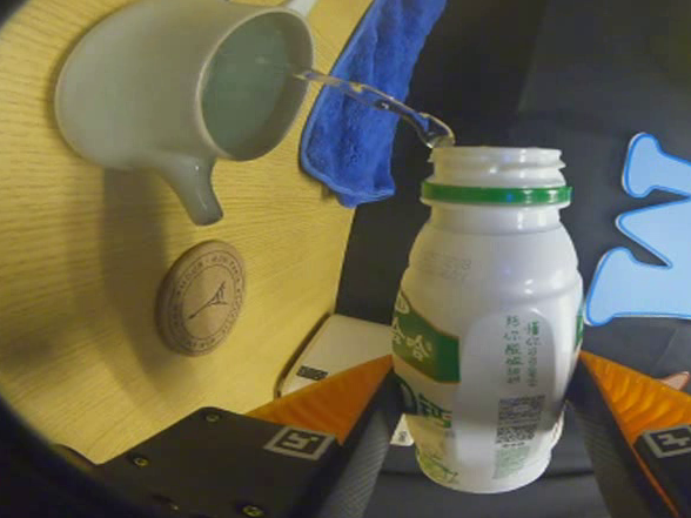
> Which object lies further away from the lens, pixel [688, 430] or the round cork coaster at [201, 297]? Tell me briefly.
Farther: the round cork coaster at [201, 297]
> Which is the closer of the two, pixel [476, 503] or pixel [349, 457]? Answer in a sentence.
The nearer one is pixel [349, 457].
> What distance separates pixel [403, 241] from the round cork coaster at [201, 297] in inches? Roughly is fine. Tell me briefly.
Looks like 14in.
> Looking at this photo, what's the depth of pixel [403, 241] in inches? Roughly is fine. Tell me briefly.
Roughly 21in from the viewpoint.
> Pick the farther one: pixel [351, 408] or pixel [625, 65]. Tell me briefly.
Probably pixel [625, 65].
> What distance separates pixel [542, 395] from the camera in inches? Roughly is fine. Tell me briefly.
Estimated at 4in.
